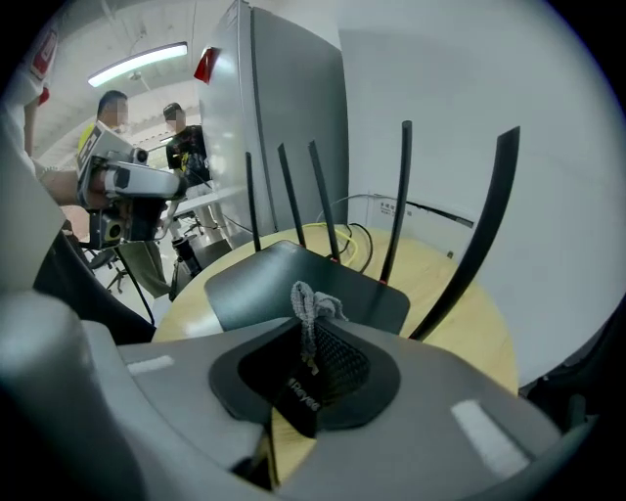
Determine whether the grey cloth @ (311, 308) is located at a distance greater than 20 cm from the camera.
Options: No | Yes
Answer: No
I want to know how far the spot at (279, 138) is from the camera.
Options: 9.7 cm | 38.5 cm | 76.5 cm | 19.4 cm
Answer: 38.5 cm
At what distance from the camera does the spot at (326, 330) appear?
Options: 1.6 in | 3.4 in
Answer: 3.4 in
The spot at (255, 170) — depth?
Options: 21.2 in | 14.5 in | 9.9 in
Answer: 14.5 in
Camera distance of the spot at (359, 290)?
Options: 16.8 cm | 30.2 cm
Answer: 16.8 cm
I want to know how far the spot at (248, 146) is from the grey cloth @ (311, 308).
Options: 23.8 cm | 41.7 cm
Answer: 41.7 cm
